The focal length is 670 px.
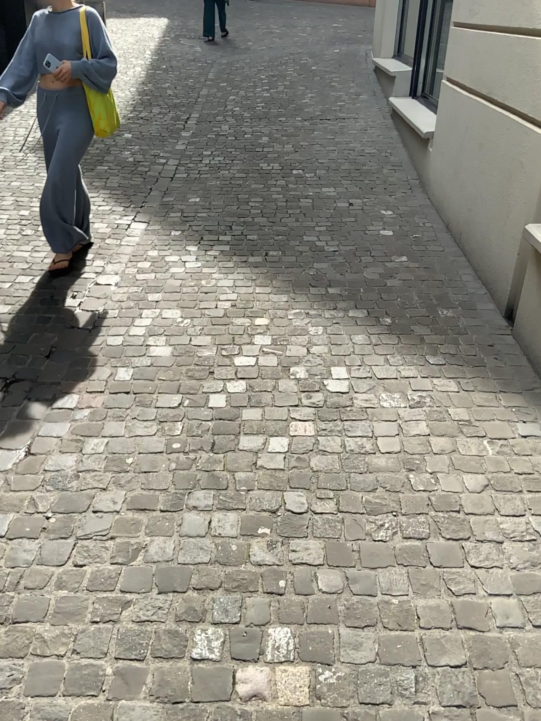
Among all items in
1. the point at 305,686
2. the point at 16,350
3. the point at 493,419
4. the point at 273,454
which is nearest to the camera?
the point at 305,686

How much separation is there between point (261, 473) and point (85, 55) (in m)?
2.64

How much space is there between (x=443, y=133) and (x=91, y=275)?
2754mm

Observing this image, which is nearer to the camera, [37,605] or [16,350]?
[37,605]

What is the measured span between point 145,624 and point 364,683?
22.9 inches

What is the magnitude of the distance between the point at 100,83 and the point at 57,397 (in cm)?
195

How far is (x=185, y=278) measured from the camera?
388 cm

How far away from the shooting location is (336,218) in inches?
190

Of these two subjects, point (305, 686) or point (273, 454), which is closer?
point (305, 686)

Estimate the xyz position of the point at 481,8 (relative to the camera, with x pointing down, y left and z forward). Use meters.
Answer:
(-2.15, -1.29, 4.06)

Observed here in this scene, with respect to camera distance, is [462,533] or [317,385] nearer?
[462,533]

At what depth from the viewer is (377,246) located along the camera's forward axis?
4334 millimetres

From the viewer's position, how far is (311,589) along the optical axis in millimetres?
1880

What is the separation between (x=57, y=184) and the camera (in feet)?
12.3

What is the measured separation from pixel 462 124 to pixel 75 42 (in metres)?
2.46

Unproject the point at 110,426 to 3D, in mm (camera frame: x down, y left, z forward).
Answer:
(252, 613, 2574)

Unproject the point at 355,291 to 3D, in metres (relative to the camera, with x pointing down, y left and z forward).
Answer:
(-0.38, -0.47, 3.71)

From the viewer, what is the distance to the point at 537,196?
302cm

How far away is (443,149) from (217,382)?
2.97 m

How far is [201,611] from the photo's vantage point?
5.96 ft

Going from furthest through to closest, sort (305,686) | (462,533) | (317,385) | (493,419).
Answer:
(317,385)
(493,419)
(462,533)
(305,686)

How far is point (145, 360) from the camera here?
3.04m

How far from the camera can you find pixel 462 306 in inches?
139
